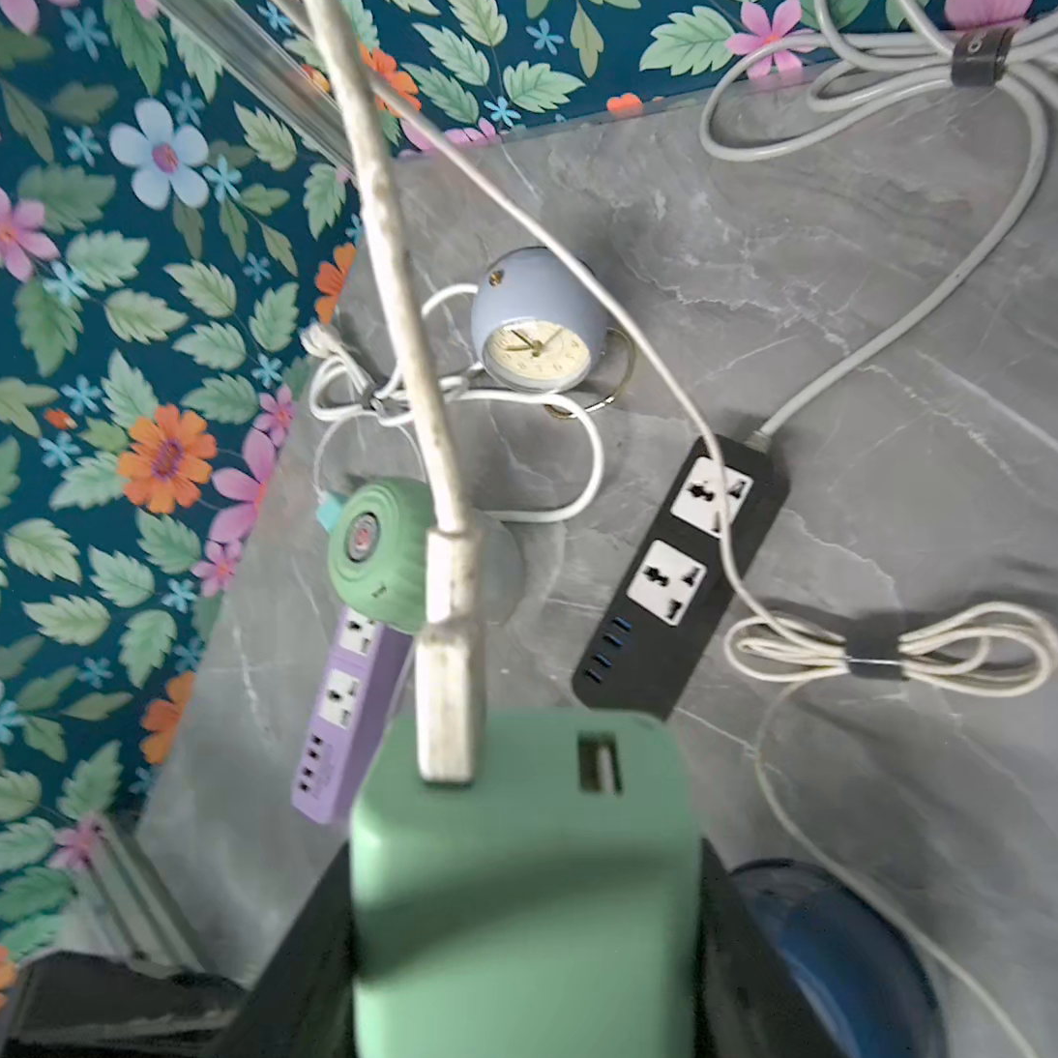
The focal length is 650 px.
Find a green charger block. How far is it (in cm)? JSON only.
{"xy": [523, 880], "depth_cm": 6.9}
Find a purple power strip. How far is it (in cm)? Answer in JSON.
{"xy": [369, 655], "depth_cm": 47.3}
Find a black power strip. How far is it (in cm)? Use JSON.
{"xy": [665, 610], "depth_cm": 34.7}
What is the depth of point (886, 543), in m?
0.321
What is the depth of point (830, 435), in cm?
35.2
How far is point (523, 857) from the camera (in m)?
0.069
